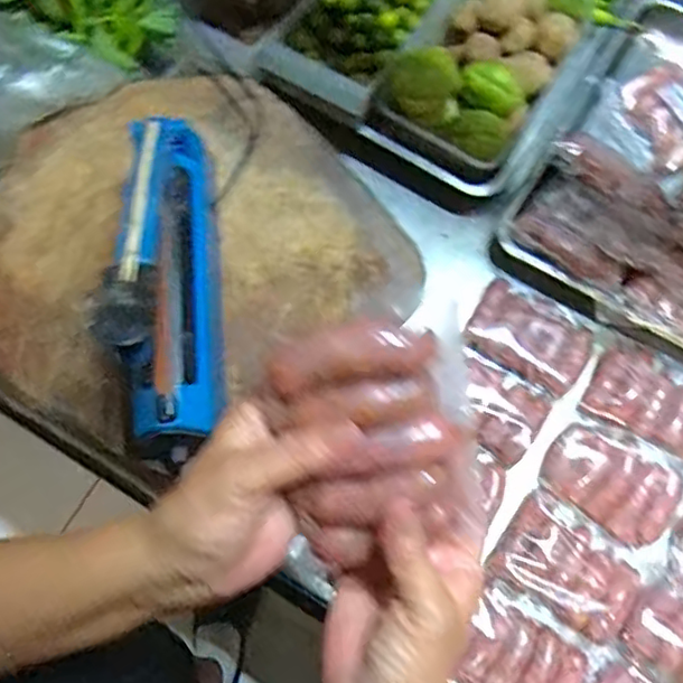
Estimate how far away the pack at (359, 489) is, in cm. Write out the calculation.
Opposite edges: (287, 344), (363, 564)
True size ≈ 11.8 cm
Apparent size = sqrt((363 - 287)^2 + (564 - 344)^2) = 233 px
Focal length ≈ 680 px
Distance = focal length * true size / apparent size = 680 * 11.8 / 233 = 34.4 cm
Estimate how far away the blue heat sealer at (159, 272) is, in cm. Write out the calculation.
Opposite edges: (152, 117), (168, 468)
True size ≈ 29.5 cm
Apparent size = sqrt((168 - 152)^2 + (468 - 117)^2) = 351 px
Distance = focal length * true size / apparent size = 680 * 29.5 / 351 = 57.2 cm
